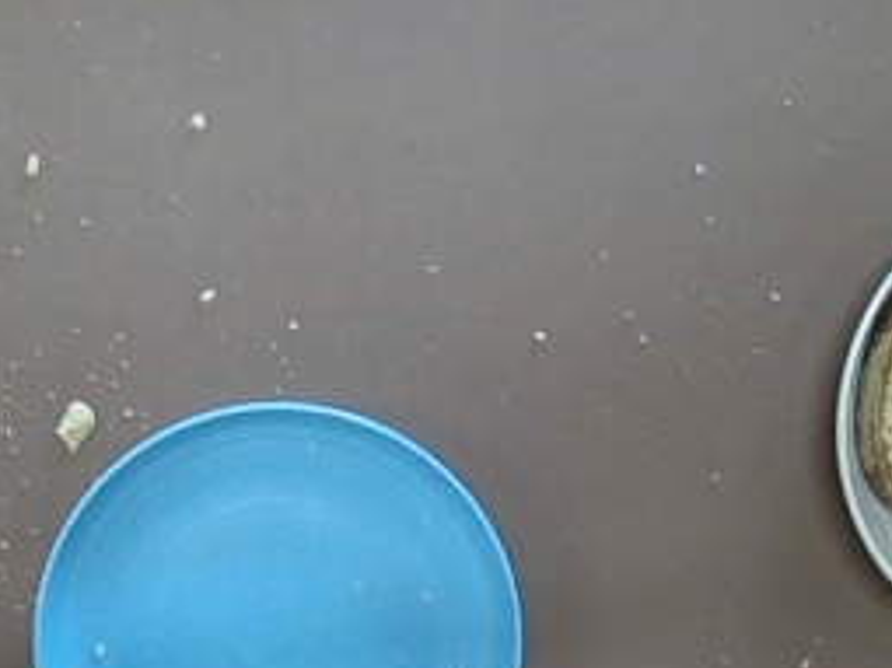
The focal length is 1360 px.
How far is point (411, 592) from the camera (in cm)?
56.3
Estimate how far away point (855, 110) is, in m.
0.55
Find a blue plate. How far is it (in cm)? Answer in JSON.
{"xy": [274, 638], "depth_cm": 56.9}
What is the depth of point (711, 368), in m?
0.56
